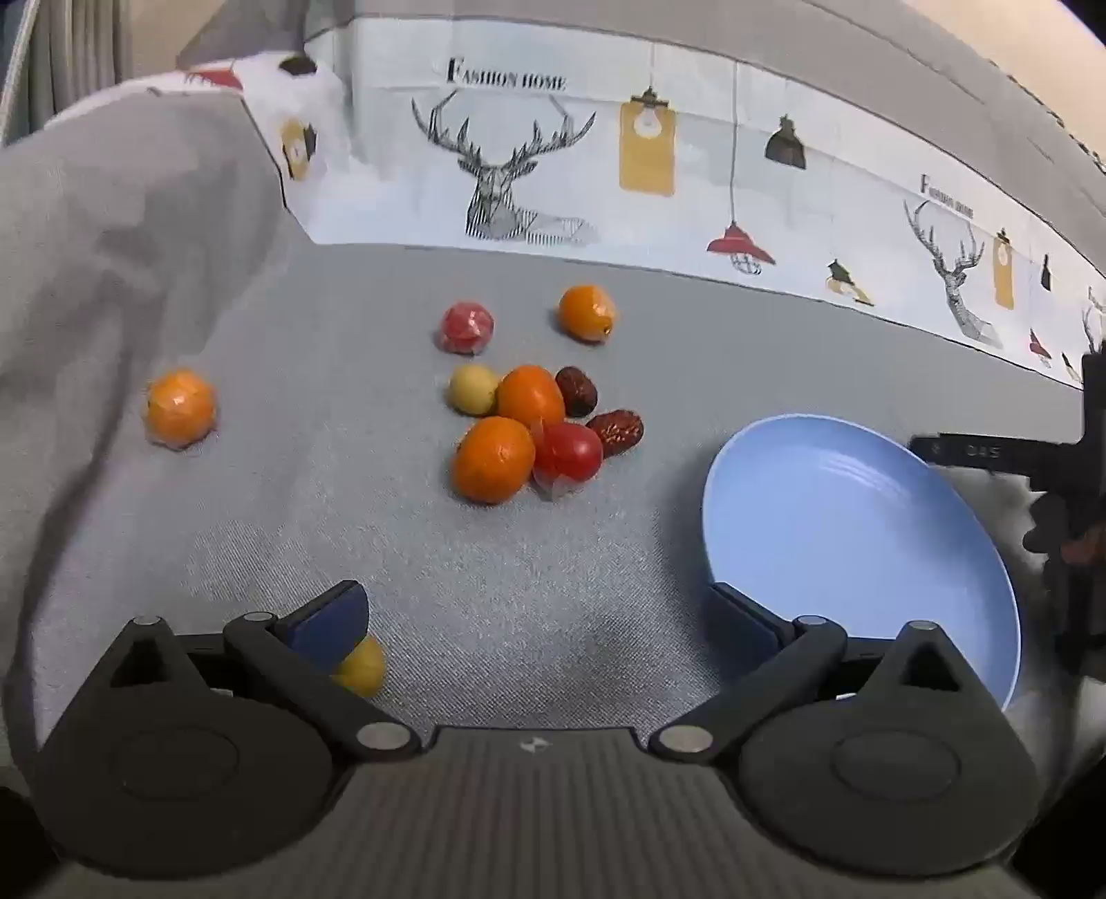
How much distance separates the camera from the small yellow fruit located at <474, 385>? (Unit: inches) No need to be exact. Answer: 10
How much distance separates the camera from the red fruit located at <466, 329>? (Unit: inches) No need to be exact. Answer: 12
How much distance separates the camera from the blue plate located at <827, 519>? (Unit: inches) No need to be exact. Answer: 9
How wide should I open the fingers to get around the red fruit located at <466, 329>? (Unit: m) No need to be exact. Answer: 0.03
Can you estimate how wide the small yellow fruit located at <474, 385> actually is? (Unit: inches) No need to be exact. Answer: 1
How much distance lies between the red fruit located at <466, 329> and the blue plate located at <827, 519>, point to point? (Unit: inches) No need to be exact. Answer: 9
